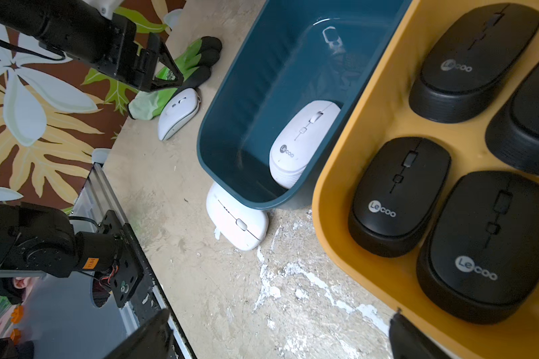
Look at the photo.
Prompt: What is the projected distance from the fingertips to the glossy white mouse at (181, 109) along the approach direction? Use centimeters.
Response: 35.5 centimeters

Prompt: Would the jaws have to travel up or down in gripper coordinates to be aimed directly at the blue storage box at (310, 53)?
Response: Up

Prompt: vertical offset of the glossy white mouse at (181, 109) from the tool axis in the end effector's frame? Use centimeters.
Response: Up: 4.4 centimeters

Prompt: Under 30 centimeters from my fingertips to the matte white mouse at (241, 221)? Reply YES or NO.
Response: YES

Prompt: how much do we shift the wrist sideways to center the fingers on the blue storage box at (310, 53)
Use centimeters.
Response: Right: 4.4 centimeters

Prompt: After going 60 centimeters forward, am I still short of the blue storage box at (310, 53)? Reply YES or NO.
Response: NO

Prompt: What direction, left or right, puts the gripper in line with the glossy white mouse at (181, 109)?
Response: Left

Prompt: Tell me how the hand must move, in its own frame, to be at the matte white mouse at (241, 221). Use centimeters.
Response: Left: 4.0 centimeters, down: 5.1 centimeters, forward: 16.1 centimeters

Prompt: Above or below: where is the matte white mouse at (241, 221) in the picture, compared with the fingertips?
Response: Above

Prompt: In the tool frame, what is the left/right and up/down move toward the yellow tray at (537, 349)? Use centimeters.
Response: Right: 13.6 centimeters, down: 2.9 centimeters

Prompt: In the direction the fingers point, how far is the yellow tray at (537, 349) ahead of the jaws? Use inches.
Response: 0.4 inches

